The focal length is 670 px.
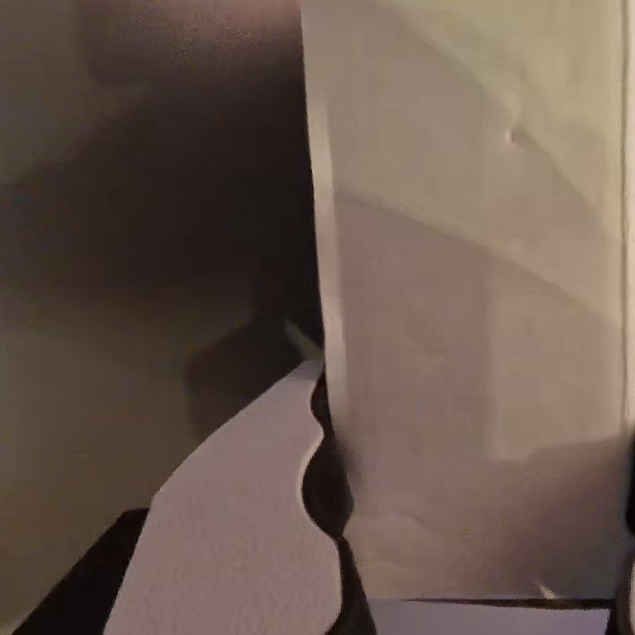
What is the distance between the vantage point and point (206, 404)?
0.19m

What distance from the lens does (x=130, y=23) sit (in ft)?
0.62

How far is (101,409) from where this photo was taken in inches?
6.93

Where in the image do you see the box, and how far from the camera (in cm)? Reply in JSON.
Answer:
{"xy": [467, 18], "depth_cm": 10.7}

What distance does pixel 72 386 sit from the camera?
0.17 metres
